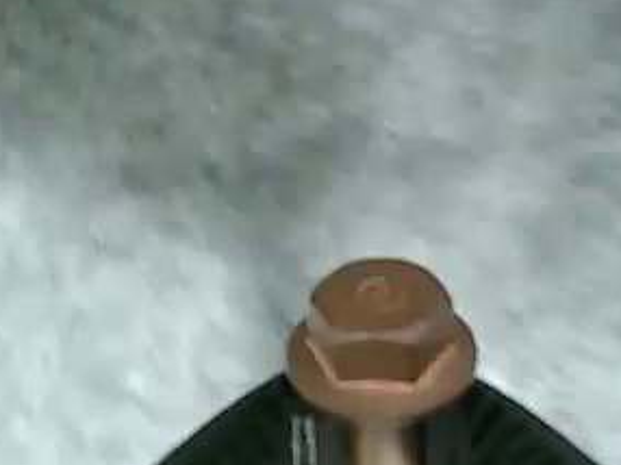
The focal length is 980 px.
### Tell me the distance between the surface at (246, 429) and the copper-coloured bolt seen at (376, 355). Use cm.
1.8 centimetres.

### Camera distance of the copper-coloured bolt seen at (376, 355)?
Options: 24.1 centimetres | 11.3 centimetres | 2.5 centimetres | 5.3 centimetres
11.3 centimetres

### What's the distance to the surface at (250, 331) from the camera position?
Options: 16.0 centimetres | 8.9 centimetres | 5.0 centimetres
16.0 centimetres

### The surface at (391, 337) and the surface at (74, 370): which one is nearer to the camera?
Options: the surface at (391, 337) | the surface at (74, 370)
the surface at (391, 337)

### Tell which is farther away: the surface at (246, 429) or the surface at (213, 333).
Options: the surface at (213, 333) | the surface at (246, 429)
the surface at (213, 333)

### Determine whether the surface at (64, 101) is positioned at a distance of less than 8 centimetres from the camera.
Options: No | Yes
No

